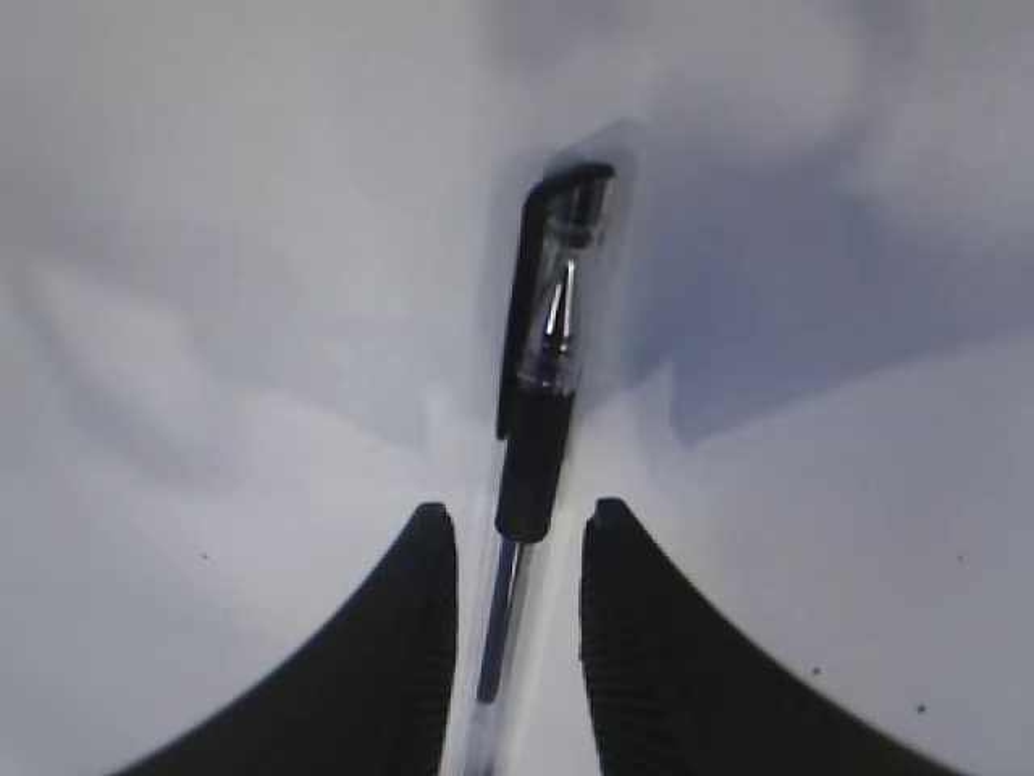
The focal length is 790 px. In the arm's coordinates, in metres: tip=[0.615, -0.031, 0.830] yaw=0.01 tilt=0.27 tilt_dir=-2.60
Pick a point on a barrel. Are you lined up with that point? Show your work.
Barrel: pixel (514, 514)
Spot straight below the gripper: (535, 448)
Error right in the image ≈ -0.003 m
Error up in the image ≈ -0.014 m
Image right, in the arm's axes = (cos(yaw), sin(yaw)) = (cos(0.01), sin(0.01)) = (1.000, 0.010)
Image up, in the arm's axes = (-sin(yaw), cos(yaw)) = (-0.010, 1.000)
Move = error right × image right + error up × image up = -0.003 × (1.000, 0.010) + (-0.014) × (-0.010, 1.000) = (-0.003, -0.014) m
New position = tip + move = (0.615, -0.031) + (-0.003, -0.014) = (0.612, -0.045) m
Distance to move = √((-0.003)² + (-0.014)²) = 0.014 m
Lined up (within 0.02 m)? 0.014 < 0.02, so yes
